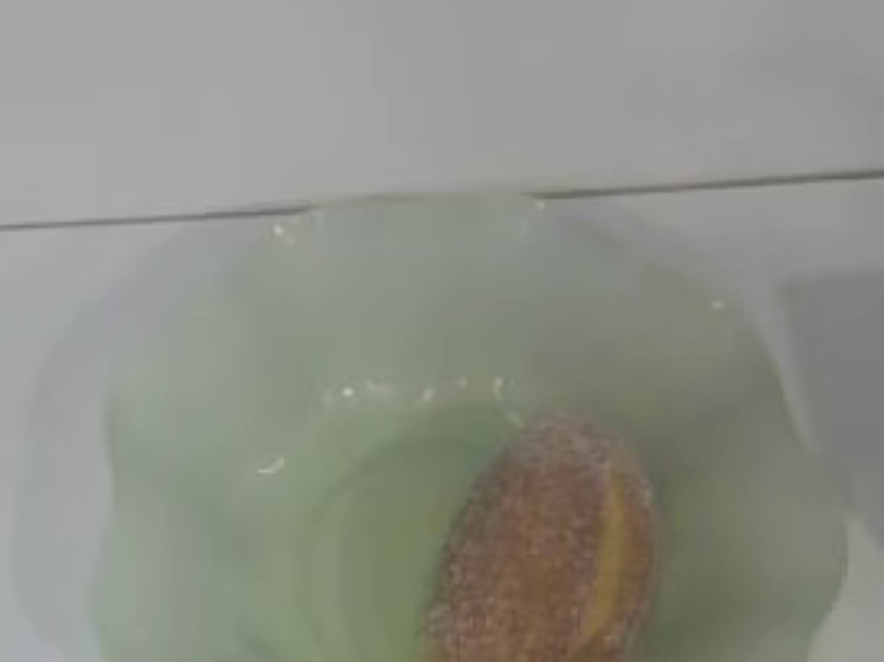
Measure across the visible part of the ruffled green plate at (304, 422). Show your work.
Actual size ~ 21.2 cm
Edges: (111, 462), (825, 618)
Size in pixels = sqrt((825 - 111)**2 + (618 - 462)**2) = 731 px
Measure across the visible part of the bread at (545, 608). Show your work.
Actual size ~ 5.8 cm
Edges: (444, 558), (625, 648)
Size in pixels = sqrt((625 - 444)**2 + (648 - 558)**2) = 202 px
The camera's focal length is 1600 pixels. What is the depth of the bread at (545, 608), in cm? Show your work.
Distance = focal length * actual size / size in pixels = 1600 * 5.8 / 202 = 45.9 cm
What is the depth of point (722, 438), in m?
0.494
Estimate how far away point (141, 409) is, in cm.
47.6
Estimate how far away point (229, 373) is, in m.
0.495
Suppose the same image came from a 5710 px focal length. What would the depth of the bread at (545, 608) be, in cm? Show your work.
Distance = focal length * actual size / size in pixels = 5710 * 5.8 / 202 = 164.0 cm
